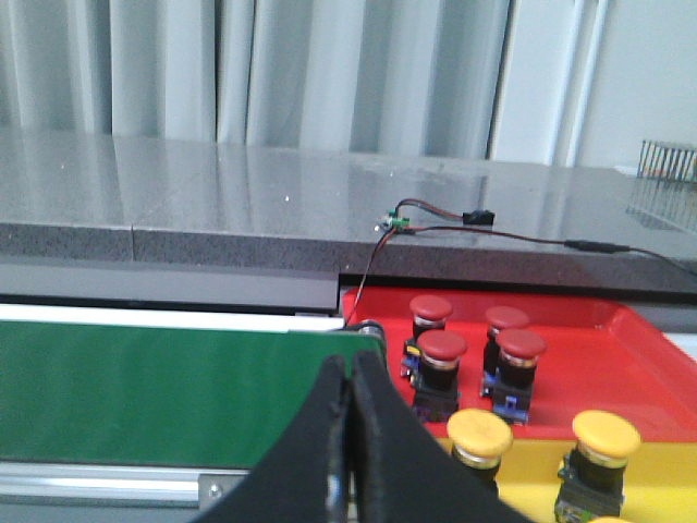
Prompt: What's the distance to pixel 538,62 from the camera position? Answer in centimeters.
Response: Looks like 110.3 cm.

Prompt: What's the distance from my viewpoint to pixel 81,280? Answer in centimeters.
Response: Looks like 62.6 cm.

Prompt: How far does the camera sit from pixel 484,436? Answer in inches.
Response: I'd say 12.3 in.

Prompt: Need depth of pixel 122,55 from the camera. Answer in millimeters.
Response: 1032 mm.

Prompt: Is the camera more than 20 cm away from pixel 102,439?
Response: yes

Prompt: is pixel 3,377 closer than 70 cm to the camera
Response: yes

